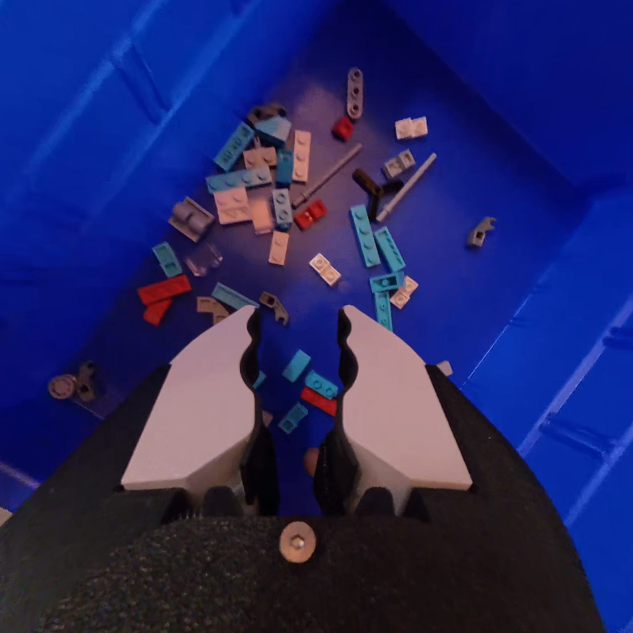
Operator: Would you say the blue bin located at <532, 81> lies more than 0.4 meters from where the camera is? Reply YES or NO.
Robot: NO
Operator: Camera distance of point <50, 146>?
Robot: 0.079 meters
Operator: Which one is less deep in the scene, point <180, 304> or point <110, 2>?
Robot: Point <110, 2>
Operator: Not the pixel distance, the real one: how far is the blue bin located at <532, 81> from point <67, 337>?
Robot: 0.252 meters
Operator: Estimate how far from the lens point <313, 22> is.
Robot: 0.156 meters
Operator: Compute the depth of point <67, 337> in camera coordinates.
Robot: 0.132 meters
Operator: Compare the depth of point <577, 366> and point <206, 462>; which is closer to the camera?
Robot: Point <206, 462>
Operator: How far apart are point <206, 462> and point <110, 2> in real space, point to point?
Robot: 0.107 meters
